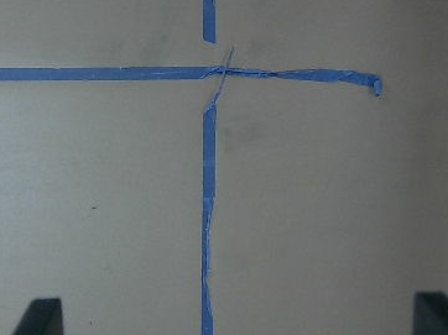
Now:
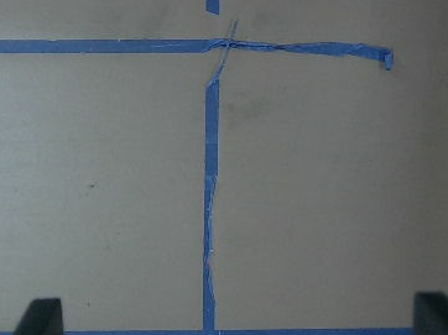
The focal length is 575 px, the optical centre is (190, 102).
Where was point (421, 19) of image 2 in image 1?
[408, 47]
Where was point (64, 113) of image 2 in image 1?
[68, 137]
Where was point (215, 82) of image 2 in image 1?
[213, 107]
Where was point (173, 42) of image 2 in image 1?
[172, 70]
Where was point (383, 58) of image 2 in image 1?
[372, 84]
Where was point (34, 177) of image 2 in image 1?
[38, 199]
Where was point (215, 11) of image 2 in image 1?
[212, 40]
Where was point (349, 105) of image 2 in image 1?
[341, 129]
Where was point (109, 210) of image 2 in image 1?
[110, 231]
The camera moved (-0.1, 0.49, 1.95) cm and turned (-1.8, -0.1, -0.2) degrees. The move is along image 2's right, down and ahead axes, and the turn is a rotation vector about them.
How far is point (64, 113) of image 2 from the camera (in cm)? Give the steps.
Match in image 1: (68, 137)
Lens distortion: small
Without the rotation = (68, 137) rotated by (1.8, 0.1, 0.2) degrees = (69, 118)
Disparity in x = 69 - 64 = 5 px, too small to triangulate
Depth by eye ≈ 43.4 cm
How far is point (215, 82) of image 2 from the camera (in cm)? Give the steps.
Match in image 1: (213, 107)
Lens distortion: small
Without the rotation = (213, 107) rotated by (1.8, 0.1, 0.2) degrees = (214, 89)
Disparity in y = 89 - 82 = 7 px, too small to triangulate
Depth by eye ≈ 43.2 cm
